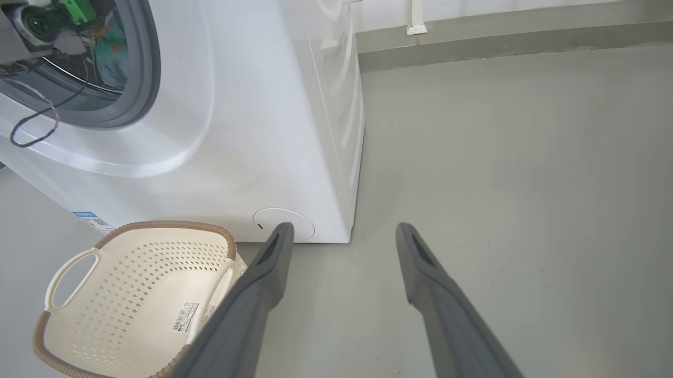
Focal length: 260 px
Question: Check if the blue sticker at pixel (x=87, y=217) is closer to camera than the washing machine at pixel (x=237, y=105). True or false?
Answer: false

